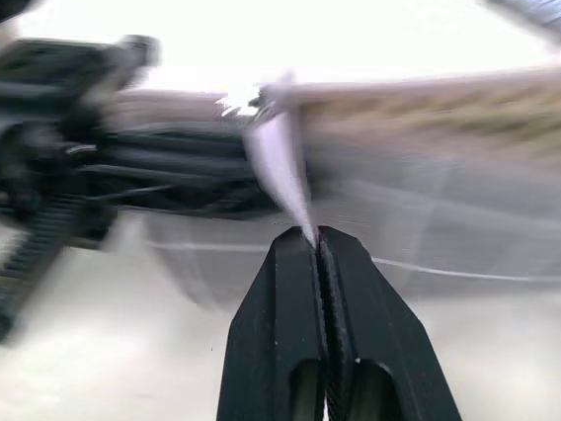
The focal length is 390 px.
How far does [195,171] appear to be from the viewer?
0.329 feet

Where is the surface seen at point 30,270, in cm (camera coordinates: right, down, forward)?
(-6.3, 1.5, 9.6)

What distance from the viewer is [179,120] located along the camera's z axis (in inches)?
4.07

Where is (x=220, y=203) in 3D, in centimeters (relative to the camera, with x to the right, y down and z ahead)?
(-1.6, -0.2, 10.5)

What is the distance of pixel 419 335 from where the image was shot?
0.211 ft

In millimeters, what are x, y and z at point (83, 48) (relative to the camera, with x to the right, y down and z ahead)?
(-62, -51, 121)

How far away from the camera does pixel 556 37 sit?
0.43 meters

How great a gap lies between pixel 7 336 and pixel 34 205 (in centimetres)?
3.5

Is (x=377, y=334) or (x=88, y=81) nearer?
(x=377, y=334)

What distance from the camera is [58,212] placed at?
106 mm

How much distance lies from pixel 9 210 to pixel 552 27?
20.83 inches

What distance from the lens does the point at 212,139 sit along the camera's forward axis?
10.2 centimetres

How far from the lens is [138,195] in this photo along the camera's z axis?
106 mm

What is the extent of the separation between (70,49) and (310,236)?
3.80 inches

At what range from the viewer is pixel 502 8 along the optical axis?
18.15 inches

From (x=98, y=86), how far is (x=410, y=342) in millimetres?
100

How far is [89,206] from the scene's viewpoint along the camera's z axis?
10.8 centimetres

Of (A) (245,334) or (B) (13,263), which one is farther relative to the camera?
(B) (13,263)

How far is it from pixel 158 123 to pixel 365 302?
0.07 m

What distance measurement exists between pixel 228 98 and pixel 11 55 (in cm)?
6.8

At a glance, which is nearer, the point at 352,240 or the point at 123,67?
the point at 352,240
